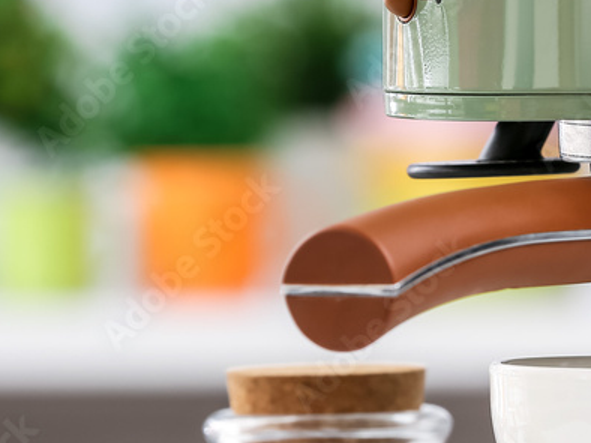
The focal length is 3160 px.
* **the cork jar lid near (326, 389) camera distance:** 98 centimeters
